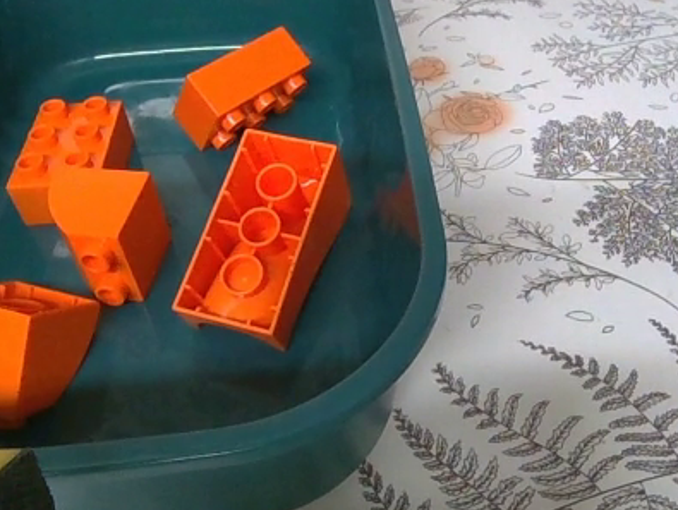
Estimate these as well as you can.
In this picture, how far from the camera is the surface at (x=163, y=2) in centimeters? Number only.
29.9
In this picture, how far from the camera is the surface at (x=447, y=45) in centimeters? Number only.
32.4
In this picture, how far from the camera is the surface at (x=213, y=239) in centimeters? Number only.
20.8
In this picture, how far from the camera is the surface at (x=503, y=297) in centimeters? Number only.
22.1
